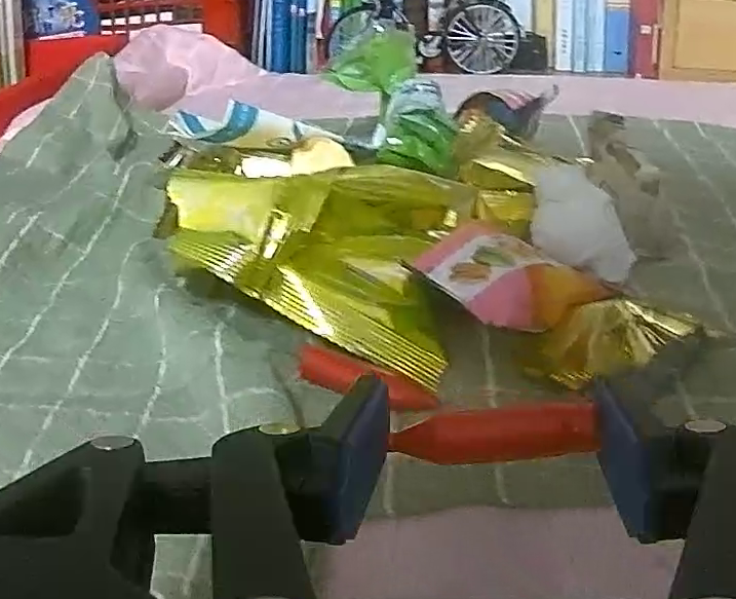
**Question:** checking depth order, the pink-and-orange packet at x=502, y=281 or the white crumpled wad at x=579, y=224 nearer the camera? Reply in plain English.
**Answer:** Looks like the pink-and-orange packet.

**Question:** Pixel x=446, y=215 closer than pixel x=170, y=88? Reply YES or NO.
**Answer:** YES.

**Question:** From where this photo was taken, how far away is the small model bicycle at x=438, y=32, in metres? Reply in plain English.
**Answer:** 0.635 m or so.

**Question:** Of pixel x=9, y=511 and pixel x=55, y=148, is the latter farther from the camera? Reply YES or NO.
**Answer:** YES.

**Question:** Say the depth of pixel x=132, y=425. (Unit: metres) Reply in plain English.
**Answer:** Depth: 0.223 m.

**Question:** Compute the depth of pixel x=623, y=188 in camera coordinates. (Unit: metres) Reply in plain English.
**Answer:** 0.294 m from the camera.

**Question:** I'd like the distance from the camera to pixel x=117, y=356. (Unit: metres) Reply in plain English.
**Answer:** That's 0.256 m.

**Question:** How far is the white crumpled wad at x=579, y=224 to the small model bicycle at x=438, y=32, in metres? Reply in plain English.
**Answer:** It comes to 0.404 m.

